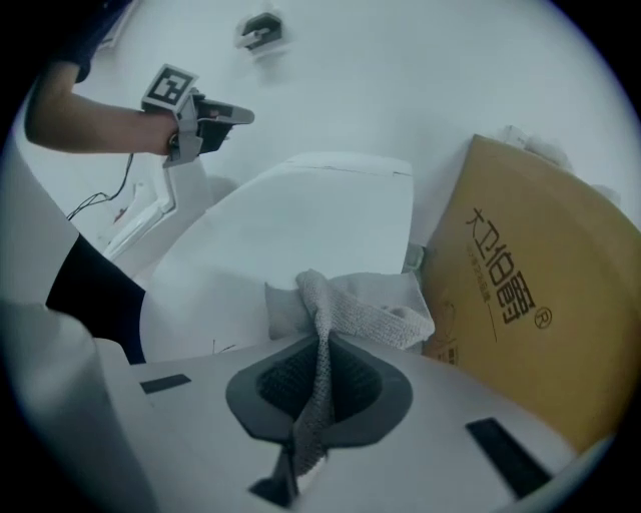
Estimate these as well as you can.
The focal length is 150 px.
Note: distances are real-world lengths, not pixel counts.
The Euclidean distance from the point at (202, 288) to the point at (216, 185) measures 119.5 cm.
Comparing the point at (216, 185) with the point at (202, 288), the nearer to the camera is the point at (202, 288).
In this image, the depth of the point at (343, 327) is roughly 11.2 cm.
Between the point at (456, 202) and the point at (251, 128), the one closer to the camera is the point at (456, 202).
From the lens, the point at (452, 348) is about 30.3 cm away.
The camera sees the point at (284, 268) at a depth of 17.0 cm.
